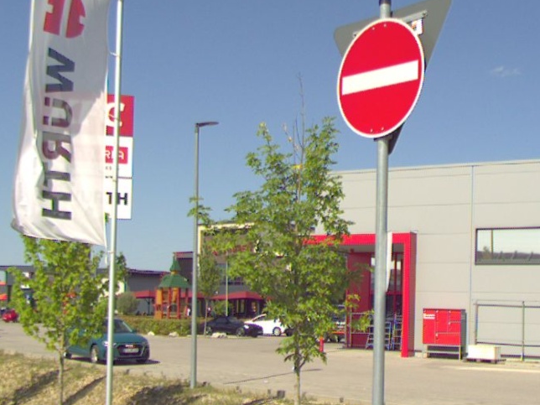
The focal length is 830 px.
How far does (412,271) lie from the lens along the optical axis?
1156 inches

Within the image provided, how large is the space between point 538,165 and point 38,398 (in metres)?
17.5

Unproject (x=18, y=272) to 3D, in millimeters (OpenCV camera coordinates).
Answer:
(-4799, 1311, 16167)

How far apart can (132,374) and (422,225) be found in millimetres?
12492

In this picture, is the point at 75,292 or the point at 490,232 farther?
the point at 490,232

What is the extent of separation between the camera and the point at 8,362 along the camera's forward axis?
2783 centimetres

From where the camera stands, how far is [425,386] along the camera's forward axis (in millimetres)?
19016

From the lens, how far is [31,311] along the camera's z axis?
15.5m

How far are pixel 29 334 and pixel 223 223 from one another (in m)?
6.14

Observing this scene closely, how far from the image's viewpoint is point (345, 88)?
4649mm

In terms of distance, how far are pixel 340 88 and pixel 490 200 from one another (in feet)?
82.4

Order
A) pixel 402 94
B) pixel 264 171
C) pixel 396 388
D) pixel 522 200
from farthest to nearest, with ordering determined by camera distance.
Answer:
pixel 522 200, pixel 396 388, pixel 264 171, pixel 402 94

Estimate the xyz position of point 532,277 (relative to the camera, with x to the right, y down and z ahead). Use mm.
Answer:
(8869, 2445, 27677)

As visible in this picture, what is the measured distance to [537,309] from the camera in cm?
2748

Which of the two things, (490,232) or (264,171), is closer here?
(264,171)

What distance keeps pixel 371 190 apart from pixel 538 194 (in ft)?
20.2

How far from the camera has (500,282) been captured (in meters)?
28.2

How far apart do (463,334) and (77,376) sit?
1310 centimetres

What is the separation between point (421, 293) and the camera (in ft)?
97.2

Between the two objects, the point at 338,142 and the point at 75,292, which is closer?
the point at 338,142

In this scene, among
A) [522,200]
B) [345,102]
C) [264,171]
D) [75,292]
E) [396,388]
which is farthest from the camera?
[522,200]

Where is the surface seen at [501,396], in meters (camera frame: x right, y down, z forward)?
(4.92, 3.95, 17.21)

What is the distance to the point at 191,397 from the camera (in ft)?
58.2
